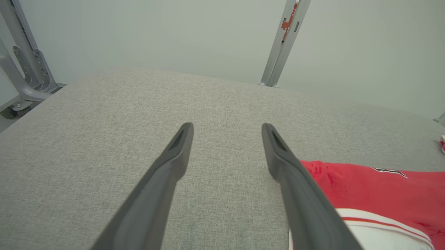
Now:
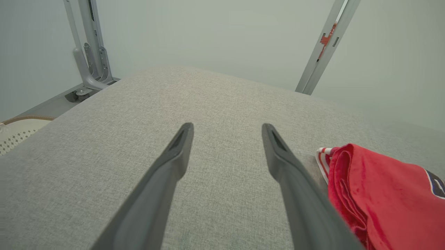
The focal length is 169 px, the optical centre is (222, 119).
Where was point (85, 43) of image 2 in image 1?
[14, 47]
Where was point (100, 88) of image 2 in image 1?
[42, 99]
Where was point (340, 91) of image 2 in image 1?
[304, 76]
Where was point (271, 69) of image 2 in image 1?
[234, 59]
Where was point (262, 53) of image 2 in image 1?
[223, 42]
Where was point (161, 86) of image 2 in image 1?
[100, 101]
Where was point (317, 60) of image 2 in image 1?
[280, 46]
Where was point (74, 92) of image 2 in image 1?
[10, 107]
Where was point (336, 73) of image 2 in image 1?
[299, 59]
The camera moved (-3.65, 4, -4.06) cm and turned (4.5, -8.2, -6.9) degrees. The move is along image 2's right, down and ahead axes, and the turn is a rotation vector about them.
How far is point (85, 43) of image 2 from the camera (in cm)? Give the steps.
In image 1: (14, 47)
Lens distortion: too large to triangulate
Estimated depth ≈ 77.9 cm
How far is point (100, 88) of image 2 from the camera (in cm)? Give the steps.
In image 1: (42, 99)
Lens distortion: too large to triangulate
Estimated depth ≈ 82.9 cm
